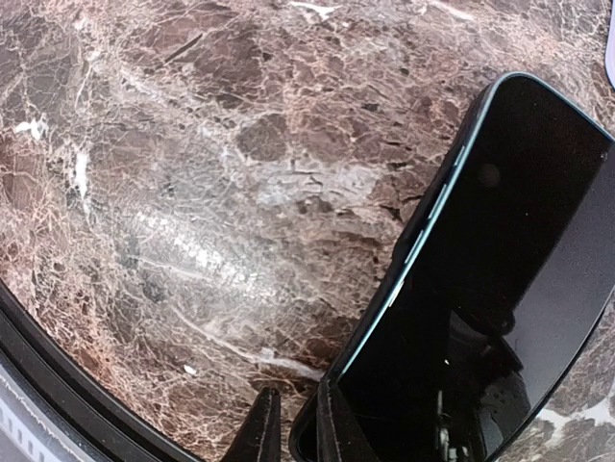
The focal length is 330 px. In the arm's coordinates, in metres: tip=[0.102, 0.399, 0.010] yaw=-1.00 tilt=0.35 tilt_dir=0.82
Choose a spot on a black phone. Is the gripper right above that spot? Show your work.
Black phone: at (487, 303)
Spot straight below the gripper: (303, 377)
Offset right in the image ≈ 0.055 m
Offset up in the image ≈ 0.032 m
Image right, in the arm's axes = (cos(yaw), sin(yaw)) = (cos(-1.00), sin(-1.00)) = (0.540, -0.841)
Image up, in the arm's axes = (-sin(yaw), cos(yaw)) = (0.841, 0.540)
Move = offset right * image right + offset up * image up = 0.055 * (0.540, -0.841) + 0.032 * (0.841, 0.540) = (0.057, -0.029) m
Target = tip + move = (0.102, 0.399) + (0.057, -0.029) = (0.159, 0.370) m
Length of the move = sqrt(0.057^2 + (-0.029)^2) = 0.064 m
Lined up (within 0.02 m)? 0.064 >= 0.02, so no
